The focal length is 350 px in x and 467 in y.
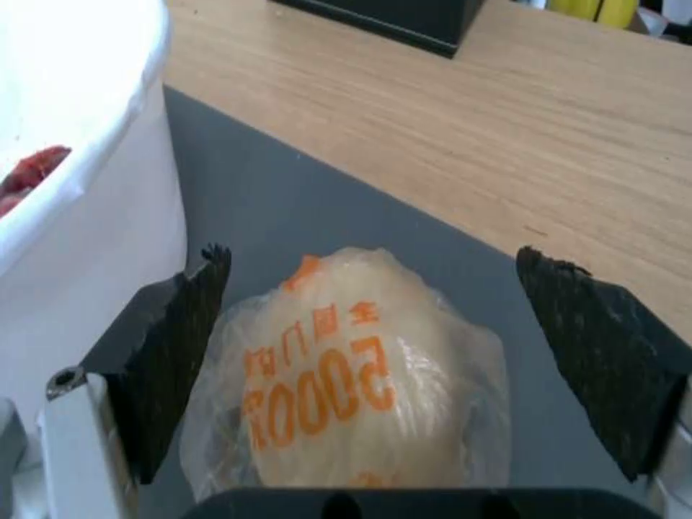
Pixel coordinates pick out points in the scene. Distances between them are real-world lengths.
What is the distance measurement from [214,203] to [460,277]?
0.141m

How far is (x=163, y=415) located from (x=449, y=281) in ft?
0.439

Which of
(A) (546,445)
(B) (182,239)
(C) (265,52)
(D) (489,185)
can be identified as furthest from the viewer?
(C) (265,52)

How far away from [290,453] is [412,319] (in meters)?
0.044

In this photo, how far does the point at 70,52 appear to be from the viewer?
0.180 meters

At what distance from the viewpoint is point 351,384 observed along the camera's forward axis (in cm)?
9.3

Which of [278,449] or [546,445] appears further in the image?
[546,445]

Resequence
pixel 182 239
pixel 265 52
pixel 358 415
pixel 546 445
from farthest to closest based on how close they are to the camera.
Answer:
pixel 265 52 > pixel 182 239 > pixel 546 445 > pixel 358 415

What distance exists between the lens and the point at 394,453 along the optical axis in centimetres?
9.1

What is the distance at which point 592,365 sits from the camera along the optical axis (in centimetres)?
8.8

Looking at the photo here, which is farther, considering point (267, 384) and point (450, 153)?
point (450, 153)

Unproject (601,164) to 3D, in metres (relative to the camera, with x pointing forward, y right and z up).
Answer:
(0.219, 0.159, 0.044)

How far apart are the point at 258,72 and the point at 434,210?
167 mm

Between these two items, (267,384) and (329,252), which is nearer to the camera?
(267,384)

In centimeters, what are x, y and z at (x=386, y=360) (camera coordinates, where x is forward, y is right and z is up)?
(9.6, 1.1, -2.1)

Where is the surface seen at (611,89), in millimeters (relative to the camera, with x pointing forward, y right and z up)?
(262, 198, 95)

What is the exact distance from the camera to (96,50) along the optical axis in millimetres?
173

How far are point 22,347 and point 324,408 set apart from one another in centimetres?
8.7

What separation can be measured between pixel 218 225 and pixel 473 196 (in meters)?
0.147

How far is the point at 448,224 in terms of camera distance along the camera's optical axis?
19.3 cm

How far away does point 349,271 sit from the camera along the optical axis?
0.112 m

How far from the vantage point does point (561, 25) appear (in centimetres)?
31.4

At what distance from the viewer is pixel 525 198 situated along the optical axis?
0.671 ft
